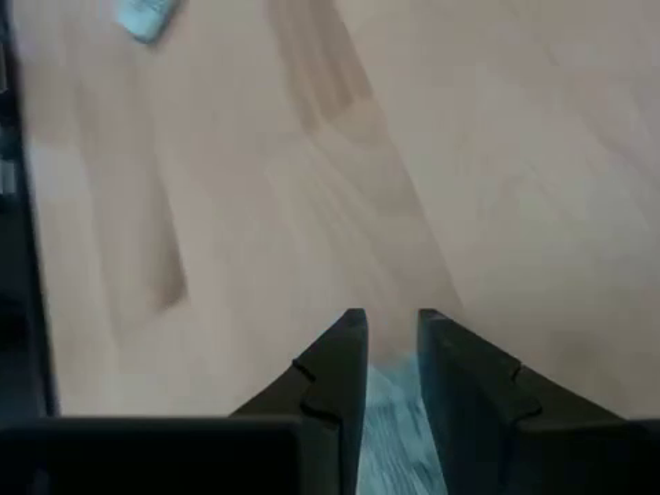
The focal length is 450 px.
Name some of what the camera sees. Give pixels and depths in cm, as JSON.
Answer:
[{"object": "pale green sachet", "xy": [393, 396], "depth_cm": 12.2}]

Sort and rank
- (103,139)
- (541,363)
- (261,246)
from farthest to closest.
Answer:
(103,139), (261,246), (541,363)

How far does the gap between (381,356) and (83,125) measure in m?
0.18

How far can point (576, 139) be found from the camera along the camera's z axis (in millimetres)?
106

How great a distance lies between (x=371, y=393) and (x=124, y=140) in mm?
154

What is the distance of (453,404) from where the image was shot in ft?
0.26

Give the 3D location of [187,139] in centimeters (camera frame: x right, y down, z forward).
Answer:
(-5.6, -4.3, 17.9)

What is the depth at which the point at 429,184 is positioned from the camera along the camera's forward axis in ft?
0.41

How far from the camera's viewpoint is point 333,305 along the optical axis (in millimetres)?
136

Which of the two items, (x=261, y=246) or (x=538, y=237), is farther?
(x=261, y=246)

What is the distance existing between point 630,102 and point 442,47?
5.2cm

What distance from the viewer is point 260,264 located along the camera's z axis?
152 millimetres

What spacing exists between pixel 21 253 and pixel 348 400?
225mm

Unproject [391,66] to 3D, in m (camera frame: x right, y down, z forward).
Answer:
(0.019, -0.055, 0.136)

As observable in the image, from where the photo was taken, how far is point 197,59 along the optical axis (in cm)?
18.2

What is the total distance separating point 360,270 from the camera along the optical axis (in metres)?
0.13

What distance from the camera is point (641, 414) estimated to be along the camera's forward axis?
93 millimetres

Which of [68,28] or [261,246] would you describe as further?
[68,28]
